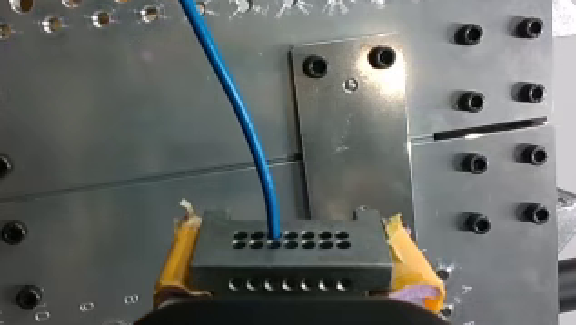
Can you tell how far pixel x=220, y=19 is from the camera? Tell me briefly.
The camera depth at pixel x=220, y=19 is 234 mm.

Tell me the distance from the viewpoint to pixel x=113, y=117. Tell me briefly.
The camera is separated from pixel x=113, y=117 by 235 mm.

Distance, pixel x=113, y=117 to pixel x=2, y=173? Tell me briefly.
distance from pixel x=113, y=117 to pixel x=2, y=173 is roughly 52 mm

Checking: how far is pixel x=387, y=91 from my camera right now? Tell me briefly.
Looking through the camera, pixel x=387, y=91 is about 245 mm away.

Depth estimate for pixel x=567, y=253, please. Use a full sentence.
From where the picture was taken, pixel x=567, y=253 is about 329 mm away.

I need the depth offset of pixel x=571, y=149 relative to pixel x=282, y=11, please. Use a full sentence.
The camera's distance to pixel x=571, y=149 is greater than its distance to pixel x=282, y=11 by 69 mm.

